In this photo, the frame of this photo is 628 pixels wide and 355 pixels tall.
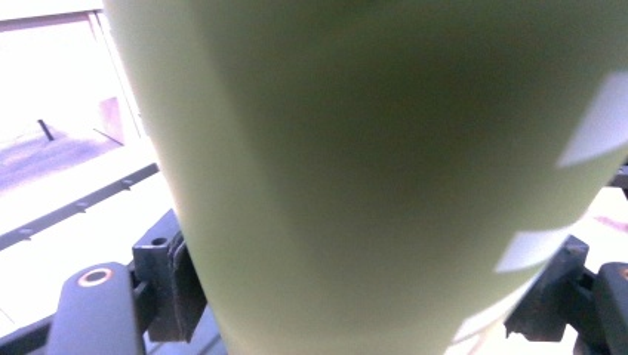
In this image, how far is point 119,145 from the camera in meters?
1.78

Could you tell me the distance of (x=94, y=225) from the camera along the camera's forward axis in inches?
12.20

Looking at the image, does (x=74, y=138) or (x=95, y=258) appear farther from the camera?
(x=74, y=138)

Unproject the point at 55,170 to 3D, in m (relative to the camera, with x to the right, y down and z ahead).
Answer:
(-1.287, -0.030, 1.592)

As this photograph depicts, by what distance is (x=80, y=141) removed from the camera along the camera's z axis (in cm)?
183.9

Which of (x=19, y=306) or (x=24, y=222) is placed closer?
(x=19, y=306)

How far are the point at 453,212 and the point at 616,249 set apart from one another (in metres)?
0.35

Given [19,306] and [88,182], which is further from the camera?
[88,182]

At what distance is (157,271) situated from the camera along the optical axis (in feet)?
0.23

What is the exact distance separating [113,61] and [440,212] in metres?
1.83

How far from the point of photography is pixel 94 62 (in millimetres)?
1445

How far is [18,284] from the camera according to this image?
10.00 inches

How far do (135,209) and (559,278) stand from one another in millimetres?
352

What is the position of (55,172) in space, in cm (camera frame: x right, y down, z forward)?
(-127.3, -2.2, 157.5)

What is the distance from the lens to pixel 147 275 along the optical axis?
0.227 ft

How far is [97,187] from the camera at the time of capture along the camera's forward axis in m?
0.36

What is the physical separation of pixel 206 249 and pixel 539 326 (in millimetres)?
78

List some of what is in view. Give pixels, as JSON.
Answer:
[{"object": "green bottle", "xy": [371, 170]}]
